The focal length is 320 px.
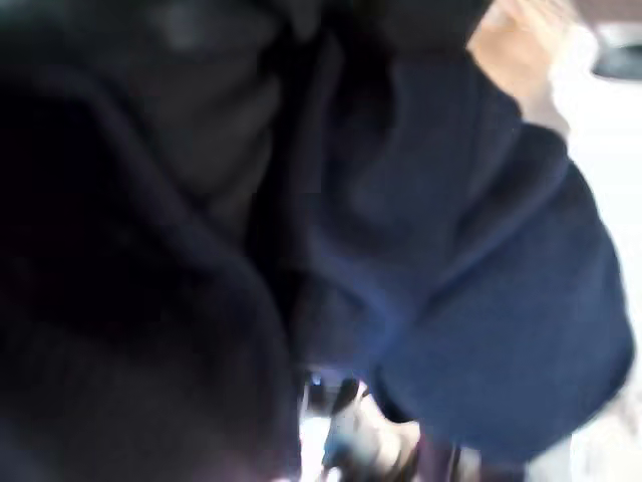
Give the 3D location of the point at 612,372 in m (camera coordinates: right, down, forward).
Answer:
(0.088, 0.033, 0.091)

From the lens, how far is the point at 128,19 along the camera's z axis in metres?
0.056

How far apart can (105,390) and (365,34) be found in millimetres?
92

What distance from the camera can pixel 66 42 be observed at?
0.184 ft

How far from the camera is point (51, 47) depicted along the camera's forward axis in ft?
0.184

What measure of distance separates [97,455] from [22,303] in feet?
0.100

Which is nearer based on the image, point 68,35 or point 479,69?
point 68,35

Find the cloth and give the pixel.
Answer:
(470, 261)

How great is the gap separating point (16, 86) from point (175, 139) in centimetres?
2.9

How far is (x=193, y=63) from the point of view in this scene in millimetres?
63

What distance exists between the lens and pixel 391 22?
2.77 inches

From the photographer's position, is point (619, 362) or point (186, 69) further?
point (619, 362)

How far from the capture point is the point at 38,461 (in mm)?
51

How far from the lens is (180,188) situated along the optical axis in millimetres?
68

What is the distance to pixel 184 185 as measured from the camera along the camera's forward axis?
6.8 cm

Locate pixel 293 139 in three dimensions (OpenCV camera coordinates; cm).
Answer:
(-0.3, -2.5, 6.8)
